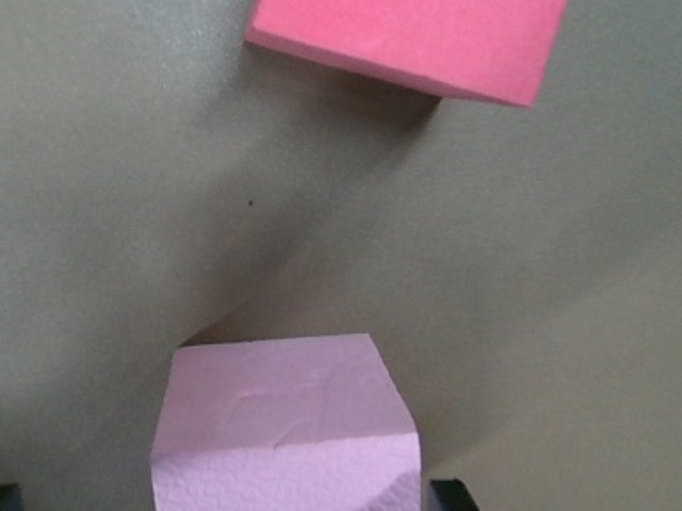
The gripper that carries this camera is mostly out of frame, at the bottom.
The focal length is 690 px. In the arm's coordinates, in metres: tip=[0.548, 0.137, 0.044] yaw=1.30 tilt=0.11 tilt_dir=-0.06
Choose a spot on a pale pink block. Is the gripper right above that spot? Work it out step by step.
Pale pink block: at (286, 504)
Going straight down, the gripper lands at: (227, 490)
Offset right in the picture ≈ 0.013 m
Offset up in the picture ≈ 0.004 m
Picture right, in the arm's axes = (cos(yaw), sin(yaw)) = (cos(1.30), sin(1.30)) = (0.267, 0.964)
Picture up, in the arm's axes = (-sin(yaw), cos(yaw)) = (-0.964, 0.267)
Move = offset right × picture right + offset up × picture up = 0.013 × (0.267, 0.964) + 0.004 × (-0.964, 0.267) = (0.000, 0.014) m
Goal = tip + move = (0.548, 0.137) + (0.000, 0.014) = (0.548, 0.151) m
Length of the move = √(0.000² + 0.014²) = 0.014 m
Lined up (within 0.02 m)? 0.014 < 0.02, so yes
